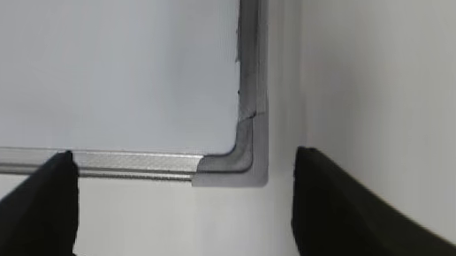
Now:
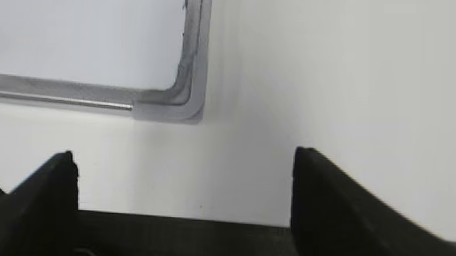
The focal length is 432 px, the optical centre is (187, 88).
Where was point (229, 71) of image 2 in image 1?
[291, 123]
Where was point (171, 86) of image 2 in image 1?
[230, 150]
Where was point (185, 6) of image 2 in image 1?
[238, 59]
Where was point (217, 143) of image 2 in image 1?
[284, 202]
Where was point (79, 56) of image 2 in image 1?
[133, 125]
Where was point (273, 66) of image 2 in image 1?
[340, 114]
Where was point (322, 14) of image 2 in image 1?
[395, 48]
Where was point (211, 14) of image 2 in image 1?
[267, 61]
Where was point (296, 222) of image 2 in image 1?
on the gripper
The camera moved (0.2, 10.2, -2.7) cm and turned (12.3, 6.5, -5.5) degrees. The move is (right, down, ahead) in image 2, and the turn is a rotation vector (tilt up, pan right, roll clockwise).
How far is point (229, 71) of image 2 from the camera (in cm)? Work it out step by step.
Match in image 1: (291, 123)
Lens distortion: small
Corrected for the turn = (291, 123) rotated by (-12.3, -6.5, 5.5) degrees = (235, 226)
Shift in y = 226 - 71 = 155 px
Pixels from centre = 226 - 88 = 138 px
Depth = (focal length * move down - pixels from centre * move ahead) / shift = (432 * 10.2 - 138 * (-2.7)) / 155 = (4406.4 - (-372.6)) / 155 = 4779 / 155 = 30.8 cm
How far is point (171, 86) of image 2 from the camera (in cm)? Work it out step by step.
Match in image 1: (230, 150)
Lens distortion: small
Corrected for the turn = (230, 150) rotated by (-12.3, -6.5, 5.5) degrees = (171, 250)
Shift in y = 250 - 86 = 164 px
Pixels from centre = 250 - 88 = 162 px
Depth = (focal length * move down - pixels from centre * move ahead) / shift = (432 * 10.2 - 162 * (-2.7)) / 164 = (4406.4 - (-437.4)) / 164 = 4843.8 / 164 = 29.5 cm
